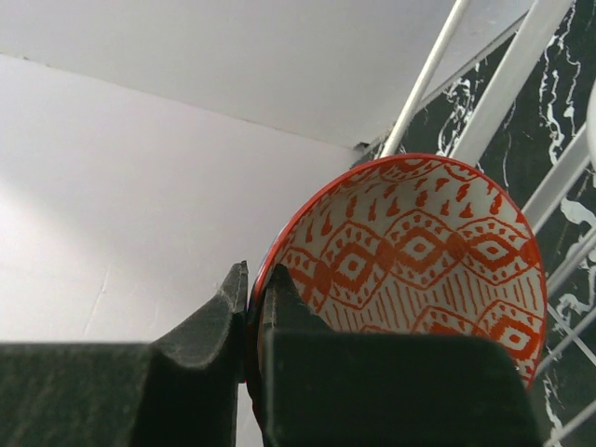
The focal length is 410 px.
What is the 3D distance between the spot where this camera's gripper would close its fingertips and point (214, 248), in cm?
46.1

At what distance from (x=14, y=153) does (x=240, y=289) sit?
58.7cm

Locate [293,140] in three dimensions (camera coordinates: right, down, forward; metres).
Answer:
(-0.007, -0.136, 0.662)

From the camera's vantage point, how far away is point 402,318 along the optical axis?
0.581 ft

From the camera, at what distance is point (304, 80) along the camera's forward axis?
1.718ft

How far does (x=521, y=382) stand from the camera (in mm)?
33

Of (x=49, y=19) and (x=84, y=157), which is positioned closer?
(x=49, y=19)

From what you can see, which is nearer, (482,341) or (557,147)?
(482,341)

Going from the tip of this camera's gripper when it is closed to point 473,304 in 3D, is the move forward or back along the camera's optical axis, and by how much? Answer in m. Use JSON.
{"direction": "forward", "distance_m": 0.022}

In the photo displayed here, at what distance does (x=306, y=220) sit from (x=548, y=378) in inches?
7.53

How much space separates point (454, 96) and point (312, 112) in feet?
0.763

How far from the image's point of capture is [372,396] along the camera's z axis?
0.102 ft

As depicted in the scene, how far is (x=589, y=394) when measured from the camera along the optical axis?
21.4cm

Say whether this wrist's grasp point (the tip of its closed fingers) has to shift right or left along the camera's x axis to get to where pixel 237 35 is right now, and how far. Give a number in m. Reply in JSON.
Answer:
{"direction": "left", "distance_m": 0.057}

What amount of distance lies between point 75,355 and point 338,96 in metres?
0.548

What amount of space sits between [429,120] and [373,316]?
0.332 m

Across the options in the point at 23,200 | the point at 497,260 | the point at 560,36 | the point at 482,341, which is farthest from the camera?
the point at 23,200

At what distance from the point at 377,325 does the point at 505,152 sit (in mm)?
217

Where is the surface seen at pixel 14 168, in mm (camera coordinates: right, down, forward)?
(-394, -77, 542)

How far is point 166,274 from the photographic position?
0.571 m

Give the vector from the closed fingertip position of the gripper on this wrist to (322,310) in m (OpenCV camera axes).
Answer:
(0.024, 0.016, 0.016)

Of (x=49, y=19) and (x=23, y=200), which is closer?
(x=49, y=19)

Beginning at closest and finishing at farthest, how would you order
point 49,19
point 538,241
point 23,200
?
point 538,241 < point 49,19 < point 23,200

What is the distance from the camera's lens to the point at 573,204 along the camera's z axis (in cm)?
25.1

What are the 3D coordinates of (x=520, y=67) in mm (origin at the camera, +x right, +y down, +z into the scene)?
(93, -65, 171)

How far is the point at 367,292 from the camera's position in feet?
0.571

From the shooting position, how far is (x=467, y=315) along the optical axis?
17.2 centimetres
